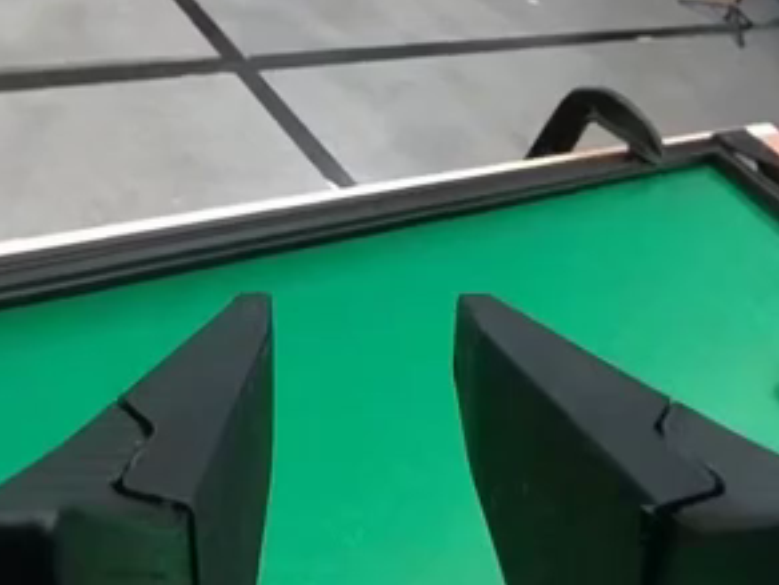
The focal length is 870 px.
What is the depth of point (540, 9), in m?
3.248
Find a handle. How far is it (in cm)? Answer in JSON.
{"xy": [593, 105], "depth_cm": 73.6}
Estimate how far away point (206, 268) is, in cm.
48.0
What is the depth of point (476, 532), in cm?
39.9
